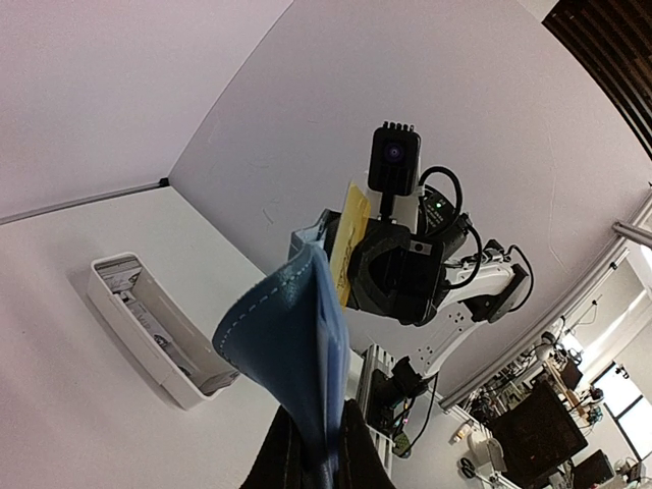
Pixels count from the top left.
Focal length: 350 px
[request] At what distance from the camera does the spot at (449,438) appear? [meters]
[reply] Relative to the camera, the spot at (449,438) sits at a depth of 0.808 m.
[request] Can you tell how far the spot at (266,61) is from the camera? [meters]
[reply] Relative to the camera, the spot at (266,61) sits at a depth of 0.795 m.
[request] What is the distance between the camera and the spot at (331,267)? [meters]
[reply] Looking through the camera, the spot at (331,267) is about 0.183 m away.
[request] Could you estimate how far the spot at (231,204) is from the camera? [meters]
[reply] The distance from the camera to the spot at (231,204) comes out to 0.912 m.
